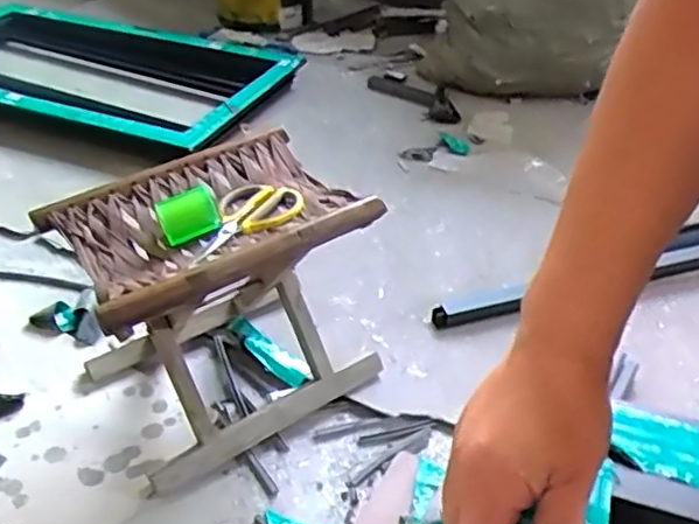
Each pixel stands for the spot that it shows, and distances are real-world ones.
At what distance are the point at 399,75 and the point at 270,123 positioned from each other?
407 mm

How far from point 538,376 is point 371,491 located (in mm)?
519

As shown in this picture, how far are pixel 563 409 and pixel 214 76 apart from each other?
5.193ft

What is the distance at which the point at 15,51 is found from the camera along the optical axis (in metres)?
1.728

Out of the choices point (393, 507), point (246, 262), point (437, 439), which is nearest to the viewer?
point (246, 262)

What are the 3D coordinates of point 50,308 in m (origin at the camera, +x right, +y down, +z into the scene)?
(-0.429, 0.067, 1.027)

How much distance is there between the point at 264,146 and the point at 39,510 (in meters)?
0.485

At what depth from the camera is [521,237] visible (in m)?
1.225

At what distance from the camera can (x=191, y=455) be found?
81.5 cm

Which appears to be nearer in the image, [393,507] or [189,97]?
[393,507]

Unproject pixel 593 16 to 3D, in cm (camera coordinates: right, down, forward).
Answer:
(49.6, -49.9, 145.1)

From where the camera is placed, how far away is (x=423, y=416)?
90.6cm

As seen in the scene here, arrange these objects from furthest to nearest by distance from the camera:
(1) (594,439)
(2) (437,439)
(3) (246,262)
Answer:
1. (2) (437,439)
2. (3) (246,262)
3. (1) (594,439)

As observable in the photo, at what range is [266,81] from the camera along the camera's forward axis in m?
1.523

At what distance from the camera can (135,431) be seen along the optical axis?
0.878 metres

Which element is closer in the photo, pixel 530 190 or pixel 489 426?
pixel 489 426

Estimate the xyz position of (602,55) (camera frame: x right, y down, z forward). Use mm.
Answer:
(544, -444, 1535)

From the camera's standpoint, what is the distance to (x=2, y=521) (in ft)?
2.525

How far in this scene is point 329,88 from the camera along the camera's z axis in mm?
1631

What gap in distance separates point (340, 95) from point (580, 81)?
571 mm

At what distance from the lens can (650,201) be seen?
33.4 centimetres

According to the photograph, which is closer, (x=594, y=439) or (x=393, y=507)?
(x=594, y=439)

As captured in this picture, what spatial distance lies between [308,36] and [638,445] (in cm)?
167.9
